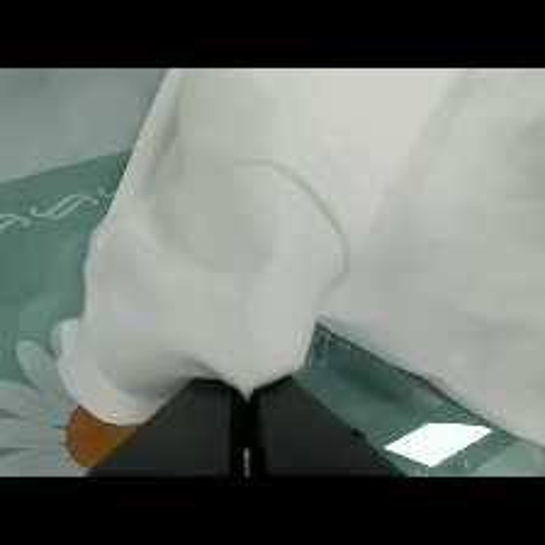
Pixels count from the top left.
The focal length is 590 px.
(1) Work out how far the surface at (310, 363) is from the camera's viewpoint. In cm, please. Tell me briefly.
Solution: Along the camera's viewing axis, the surface at (310, 363) is 34.8 centimetres out.
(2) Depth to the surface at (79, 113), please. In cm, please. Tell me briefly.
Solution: The distance between the lens and the surface at (79, 113) is 29.7 centimetres.
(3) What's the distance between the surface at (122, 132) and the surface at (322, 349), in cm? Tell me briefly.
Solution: Straight-line distance, the surface at (122, 132) to the surface at (322, 349): 16.8 centimetres.
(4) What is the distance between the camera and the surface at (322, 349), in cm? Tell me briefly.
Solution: In this image, the depth of the surface at (322, 349) is roughly 35.2 centimetres.
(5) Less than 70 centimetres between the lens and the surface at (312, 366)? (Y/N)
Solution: Y
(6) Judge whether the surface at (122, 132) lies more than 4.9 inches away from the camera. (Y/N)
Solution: Y
